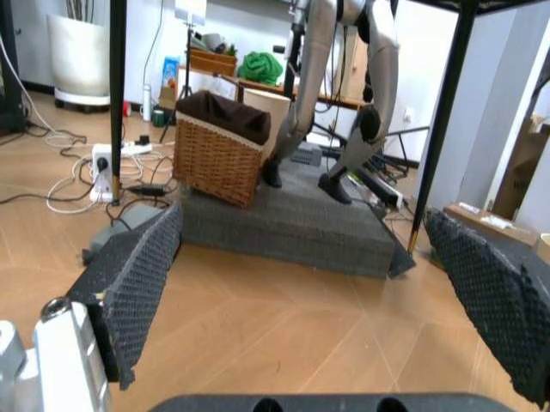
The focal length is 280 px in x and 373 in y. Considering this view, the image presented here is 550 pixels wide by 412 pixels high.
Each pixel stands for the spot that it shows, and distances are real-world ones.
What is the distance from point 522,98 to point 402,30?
5.468 feet

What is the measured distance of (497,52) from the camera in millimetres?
1373

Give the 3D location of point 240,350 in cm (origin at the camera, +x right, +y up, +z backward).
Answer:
(-7.9, -25.6, -66.6)

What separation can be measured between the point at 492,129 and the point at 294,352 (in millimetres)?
1278

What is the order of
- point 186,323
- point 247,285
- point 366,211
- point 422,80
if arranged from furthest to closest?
point 422,80 > point 366,211 > point 247,285 > point 186,323

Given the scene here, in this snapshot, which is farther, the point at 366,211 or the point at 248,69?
the point at 248,69

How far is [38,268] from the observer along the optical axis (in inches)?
29.64

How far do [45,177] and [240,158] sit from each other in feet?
2.921

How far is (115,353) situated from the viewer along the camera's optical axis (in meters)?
0.074

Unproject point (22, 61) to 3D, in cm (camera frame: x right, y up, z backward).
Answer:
(-216.4, 95.3, -238.1)

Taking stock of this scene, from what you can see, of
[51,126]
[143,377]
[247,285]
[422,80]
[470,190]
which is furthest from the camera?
[422,80]

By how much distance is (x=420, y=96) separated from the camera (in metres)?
2.667

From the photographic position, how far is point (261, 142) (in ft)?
3.132

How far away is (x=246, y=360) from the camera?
2.129ft

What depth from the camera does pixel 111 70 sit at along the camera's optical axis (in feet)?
3.040

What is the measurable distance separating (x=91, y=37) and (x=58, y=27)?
0.635ft

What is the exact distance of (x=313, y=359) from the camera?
687mm

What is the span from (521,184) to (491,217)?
427 mm

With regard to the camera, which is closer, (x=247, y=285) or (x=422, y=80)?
(x=247, y=285)

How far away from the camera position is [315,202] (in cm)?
119.1

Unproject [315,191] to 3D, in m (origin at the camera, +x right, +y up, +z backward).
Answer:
(0.199, 0.058, -1.303)

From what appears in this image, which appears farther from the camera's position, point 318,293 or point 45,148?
point 45,148

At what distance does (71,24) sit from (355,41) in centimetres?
208.1
